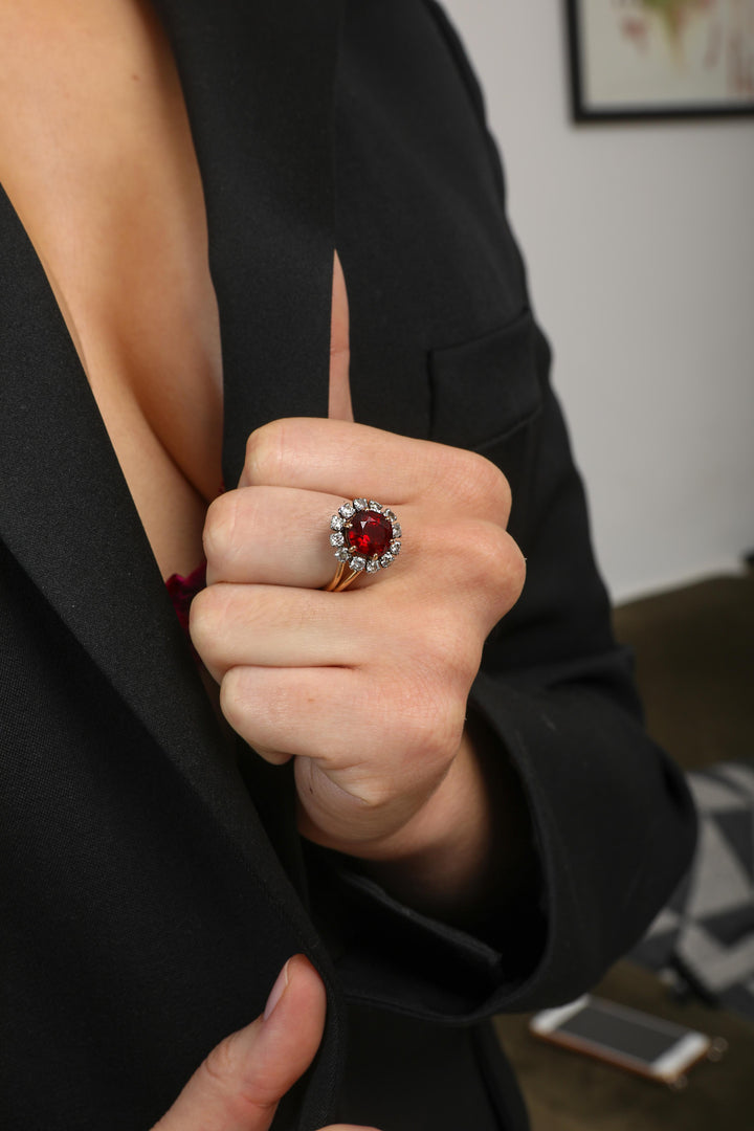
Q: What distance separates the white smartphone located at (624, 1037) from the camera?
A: 113.7 centimeters
